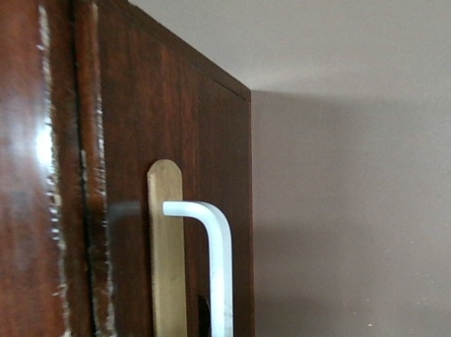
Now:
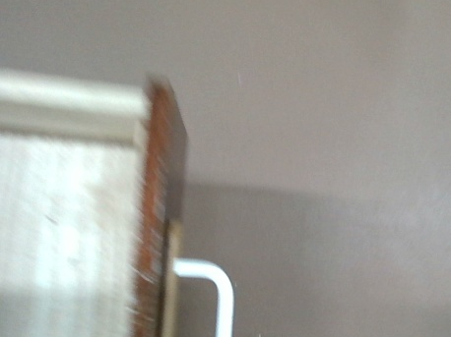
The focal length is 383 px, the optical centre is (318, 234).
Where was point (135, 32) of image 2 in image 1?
out of view
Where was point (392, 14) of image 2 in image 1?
out of view
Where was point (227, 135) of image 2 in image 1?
[443, 50]
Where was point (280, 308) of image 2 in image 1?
out of view
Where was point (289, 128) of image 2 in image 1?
out of view
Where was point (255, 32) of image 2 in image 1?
out of view
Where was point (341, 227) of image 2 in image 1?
out of view
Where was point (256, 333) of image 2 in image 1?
out of view
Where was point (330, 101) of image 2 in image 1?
out of view
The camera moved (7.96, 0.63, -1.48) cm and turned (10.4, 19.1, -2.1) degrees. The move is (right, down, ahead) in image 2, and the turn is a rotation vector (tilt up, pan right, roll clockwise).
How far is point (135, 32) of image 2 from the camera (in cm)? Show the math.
In image 1: out of view, so can't triangulate
Depth by eye ≈ 34.7 cm
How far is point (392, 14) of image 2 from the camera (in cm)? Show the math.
In image 1: out of view, so can't triangulate
Depth by eye ≈ 38.8 cm
